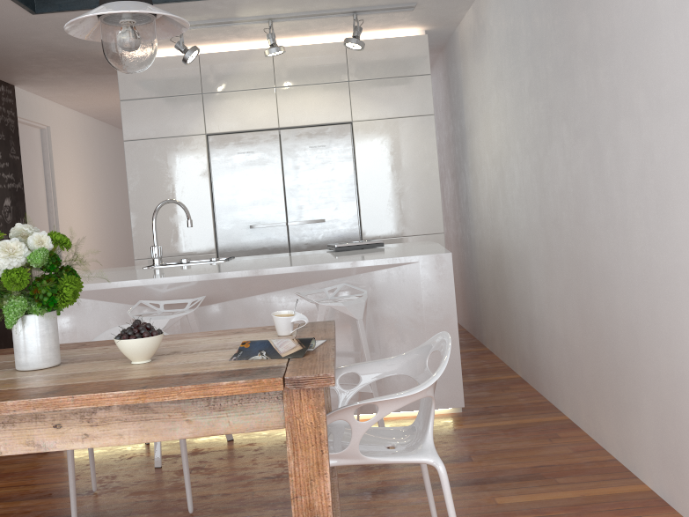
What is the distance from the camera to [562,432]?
3742 mm

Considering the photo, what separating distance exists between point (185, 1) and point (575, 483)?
3.48 m

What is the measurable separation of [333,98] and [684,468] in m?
4.02

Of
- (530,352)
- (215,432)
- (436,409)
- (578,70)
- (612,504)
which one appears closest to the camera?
(215,432)

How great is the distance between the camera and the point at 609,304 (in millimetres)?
3215

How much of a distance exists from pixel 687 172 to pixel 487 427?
75.8 inches

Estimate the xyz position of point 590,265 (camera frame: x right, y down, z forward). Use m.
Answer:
(1.07, 0.03, 3.41)

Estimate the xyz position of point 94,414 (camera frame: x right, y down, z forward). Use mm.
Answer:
(-631, 392, 1982)

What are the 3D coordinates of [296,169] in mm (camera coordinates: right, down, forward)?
(-373, -685, 5988)

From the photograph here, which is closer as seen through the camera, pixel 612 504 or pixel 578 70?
pixel 612 504

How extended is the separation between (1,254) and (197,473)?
1701 mm

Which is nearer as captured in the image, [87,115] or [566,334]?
[566,334]

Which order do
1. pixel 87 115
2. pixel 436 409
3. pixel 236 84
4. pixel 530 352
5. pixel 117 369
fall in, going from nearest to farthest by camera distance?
pixel 117 369 → pixel 436 409 → pixel 530 352 → pixel 236 84 → pixel 87 115

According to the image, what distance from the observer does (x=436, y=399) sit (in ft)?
13.6

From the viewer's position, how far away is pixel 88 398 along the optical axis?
193 cm

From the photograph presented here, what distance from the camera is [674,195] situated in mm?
2505

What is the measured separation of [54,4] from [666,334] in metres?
3.93

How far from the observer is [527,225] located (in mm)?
4442

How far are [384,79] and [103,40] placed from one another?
3.85 metres

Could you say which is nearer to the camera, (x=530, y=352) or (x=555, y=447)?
(x=555, y=447)

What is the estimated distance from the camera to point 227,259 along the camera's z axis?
470 cm

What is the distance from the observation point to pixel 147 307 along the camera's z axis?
165 inches

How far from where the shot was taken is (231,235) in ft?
19.7
